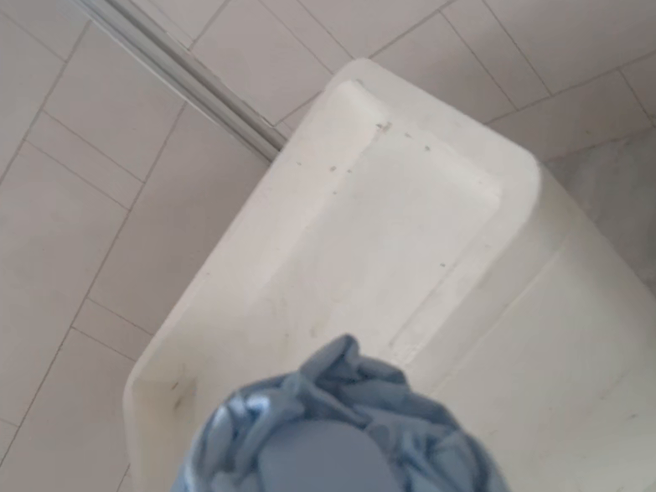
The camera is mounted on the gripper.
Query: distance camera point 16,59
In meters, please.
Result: about 0.650 m
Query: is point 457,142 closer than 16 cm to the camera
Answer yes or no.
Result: no
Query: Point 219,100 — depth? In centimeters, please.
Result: about 74.6 cm
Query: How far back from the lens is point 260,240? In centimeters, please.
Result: about 38.9 cm
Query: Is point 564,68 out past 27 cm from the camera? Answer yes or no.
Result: yes
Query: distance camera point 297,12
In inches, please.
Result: about 23.9 in
